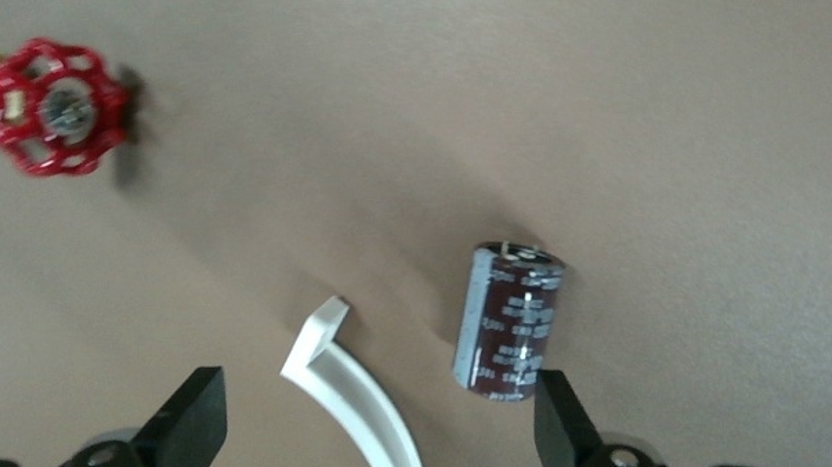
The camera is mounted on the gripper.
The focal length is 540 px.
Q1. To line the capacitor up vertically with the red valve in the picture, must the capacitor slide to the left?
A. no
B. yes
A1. B

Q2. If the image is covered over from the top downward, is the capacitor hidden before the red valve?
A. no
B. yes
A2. A

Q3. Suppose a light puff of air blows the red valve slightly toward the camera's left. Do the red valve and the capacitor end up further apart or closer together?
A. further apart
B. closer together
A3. A

